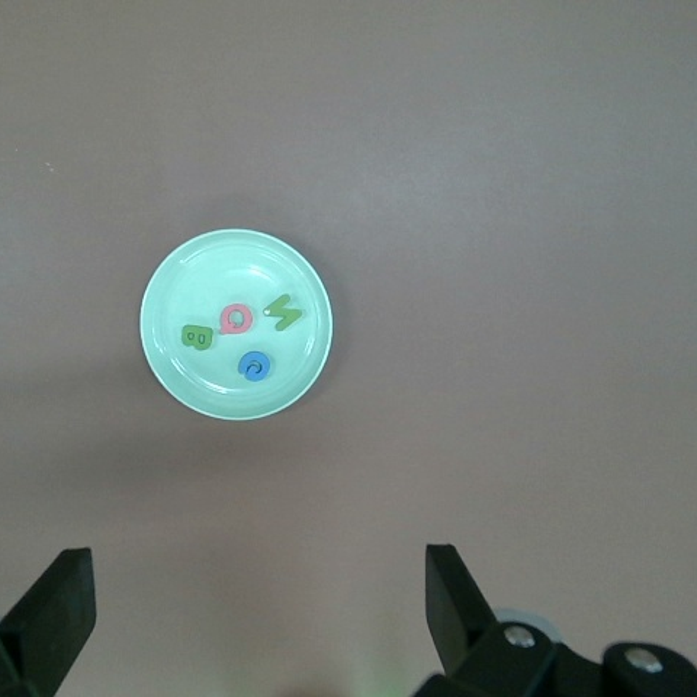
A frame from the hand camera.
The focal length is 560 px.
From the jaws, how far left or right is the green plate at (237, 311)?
1.9 in left.
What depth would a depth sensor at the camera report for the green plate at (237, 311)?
23.6 in.
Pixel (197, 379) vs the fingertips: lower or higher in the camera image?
Higher.
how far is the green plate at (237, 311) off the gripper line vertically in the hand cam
2.0 in up.
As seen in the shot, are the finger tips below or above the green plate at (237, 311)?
Below.
